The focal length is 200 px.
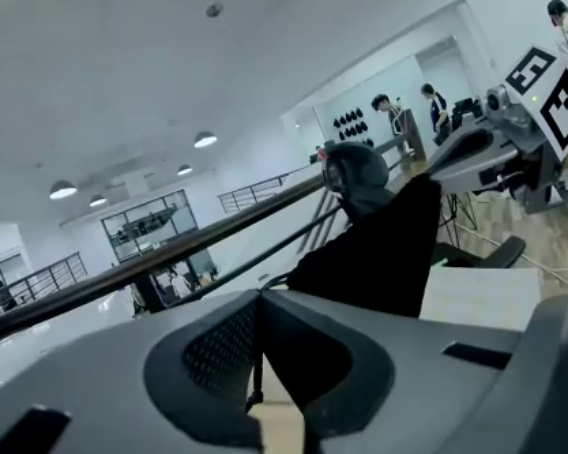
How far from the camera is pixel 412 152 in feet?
6.853

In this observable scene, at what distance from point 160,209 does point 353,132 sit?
572.2 centimetres

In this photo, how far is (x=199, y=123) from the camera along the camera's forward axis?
4459 millimetres

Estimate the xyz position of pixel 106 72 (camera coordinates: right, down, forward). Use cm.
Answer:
(-242.5, -206.7, 170.3)

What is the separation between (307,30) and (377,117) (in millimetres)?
2445

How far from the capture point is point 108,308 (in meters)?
0.299

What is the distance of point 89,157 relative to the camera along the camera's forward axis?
3195 mm

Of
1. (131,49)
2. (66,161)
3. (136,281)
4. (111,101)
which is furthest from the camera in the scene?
(66,161)

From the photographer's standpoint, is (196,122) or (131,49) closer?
(131,49)

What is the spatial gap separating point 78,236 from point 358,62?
7.755 m

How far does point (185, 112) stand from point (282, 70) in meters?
2.298

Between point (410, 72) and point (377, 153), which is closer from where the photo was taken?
point (377, 153)

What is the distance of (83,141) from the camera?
2650 mm

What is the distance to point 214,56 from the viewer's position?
8.179ft

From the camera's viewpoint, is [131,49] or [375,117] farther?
[375,117]

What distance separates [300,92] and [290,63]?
1.709 ft

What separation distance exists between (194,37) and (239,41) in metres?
0.773

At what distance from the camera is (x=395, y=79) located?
3328 millimetres

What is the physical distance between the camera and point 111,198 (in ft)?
15.100

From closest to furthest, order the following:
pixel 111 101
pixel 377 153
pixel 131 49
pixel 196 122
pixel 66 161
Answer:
pixel 377 153
pixel 131 49
pixel 111 101
pixel 66 161
pixel 196 122

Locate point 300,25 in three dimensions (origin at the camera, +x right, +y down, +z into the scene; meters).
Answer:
(0.355, -2.966, 2.206)

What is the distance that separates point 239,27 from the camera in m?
2.113

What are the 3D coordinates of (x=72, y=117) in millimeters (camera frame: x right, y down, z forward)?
(-3425, -1659, 1999)
